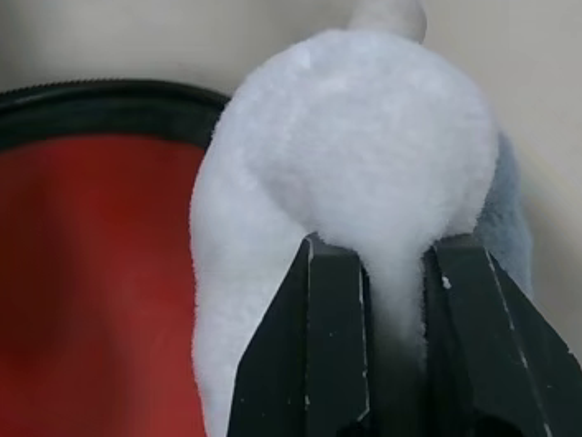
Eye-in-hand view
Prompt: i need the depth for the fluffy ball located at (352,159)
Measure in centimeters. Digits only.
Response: 8.8

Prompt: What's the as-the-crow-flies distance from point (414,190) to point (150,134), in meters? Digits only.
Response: 0.106

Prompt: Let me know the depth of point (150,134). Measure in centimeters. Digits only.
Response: 17.5

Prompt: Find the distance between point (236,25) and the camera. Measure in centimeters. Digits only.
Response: 20.5

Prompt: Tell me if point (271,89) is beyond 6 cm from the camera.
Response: Yes.

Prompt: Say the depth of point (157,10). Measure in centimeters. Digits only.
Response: 20.5

